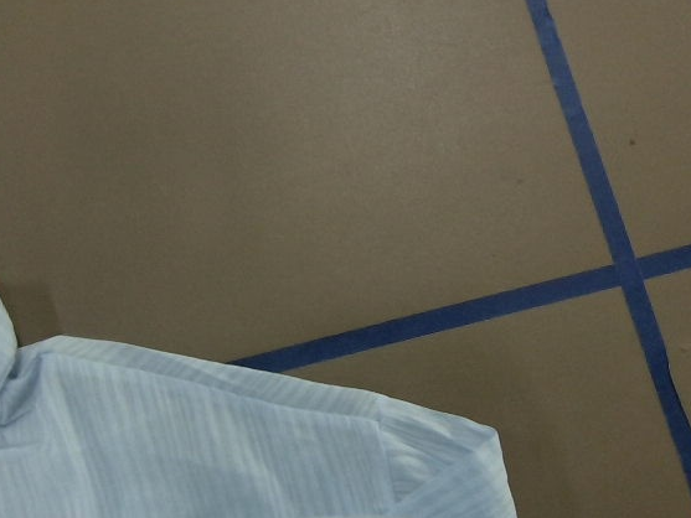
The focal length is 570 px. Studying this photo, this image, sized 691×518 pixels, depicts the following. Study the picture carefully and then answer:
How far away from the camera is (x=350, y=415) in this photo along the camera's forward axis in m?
0.238

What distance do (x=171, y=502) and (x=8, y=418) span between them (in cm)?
7.8

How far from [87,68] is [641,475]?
0.309 m

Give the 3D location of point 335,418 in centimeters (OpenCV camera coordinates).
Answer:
(-0.4, 6.7, 23.8)

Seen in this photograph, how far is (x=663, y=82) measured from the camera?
0.266m

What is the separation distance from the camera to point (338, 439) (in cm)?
23.6

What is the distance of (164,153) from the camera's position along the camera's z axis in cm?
27.1

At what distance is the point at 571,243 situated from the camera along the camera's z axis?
252 mm

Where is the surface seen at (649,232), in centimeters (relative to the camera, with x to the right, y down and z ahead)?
(13.5, -1.2, 25.1)

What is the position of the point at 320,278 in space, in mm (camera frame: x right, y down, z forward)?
(-11, 9, 254)

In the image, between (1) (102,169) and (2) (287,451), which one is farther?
(1) (102,169)

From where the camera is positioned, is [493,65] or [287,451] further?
[493,65]

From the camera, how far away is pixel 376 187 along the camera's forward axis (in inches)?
10.31

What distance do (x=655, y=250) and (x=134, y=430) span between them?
0.237m

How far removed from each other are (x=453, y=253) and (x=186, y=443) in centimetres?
13.9

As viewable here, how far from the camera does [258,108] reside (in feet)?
0.897

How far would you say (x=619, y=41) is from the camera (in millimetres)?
272

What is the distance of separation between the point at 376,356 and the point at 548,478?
0.087 meters

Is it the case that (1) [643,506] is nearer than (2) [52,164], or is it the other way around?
(1) [643,506]

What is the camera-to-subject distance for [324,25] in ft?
0.922

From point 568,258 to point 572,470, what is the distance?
3.52 inches
